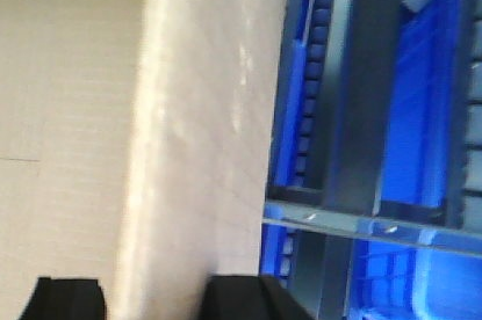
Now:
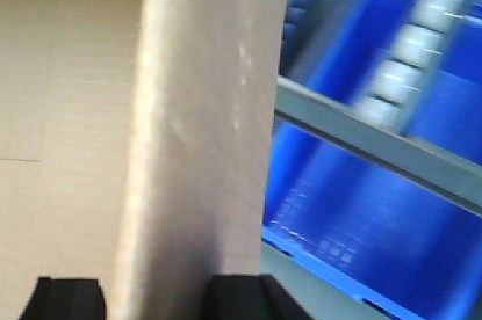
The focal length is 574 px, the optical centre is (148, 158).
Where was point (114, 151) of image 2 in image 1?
[115, 150]
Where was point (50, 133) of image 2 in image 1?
[51, 133]
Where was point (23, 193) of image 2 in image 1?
[24, 192]
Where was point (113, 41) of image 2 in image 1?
[114, 40]
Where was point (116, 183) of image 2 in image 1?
[117, 183]
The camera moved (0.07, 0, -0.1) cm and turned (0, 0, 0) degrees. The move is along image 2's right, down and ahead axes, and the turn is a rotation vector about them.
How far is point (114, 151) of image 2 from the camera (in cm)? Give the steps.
Match in image 1: (115, 150)
Lens distortion: small
Without the rotation = (115, 150) rotated by (0, 0, 0) degrees = (115, 150)
Disparity in x = 115 − 114 = 1 px, too small to triangulate
Estimated depth ≈ 33.0 cm
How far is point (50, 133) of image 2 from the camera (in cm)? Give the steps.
Match in image 1: (51, 133)
Lens distortion: small
Without the rotation = (51, 133) rotated by (0, 0, 0) degrees = (51, 133)
Disparity in x = 51 − 50 = 1 px, too small to triangulate
Estimated depth ≈ 34.8 cm
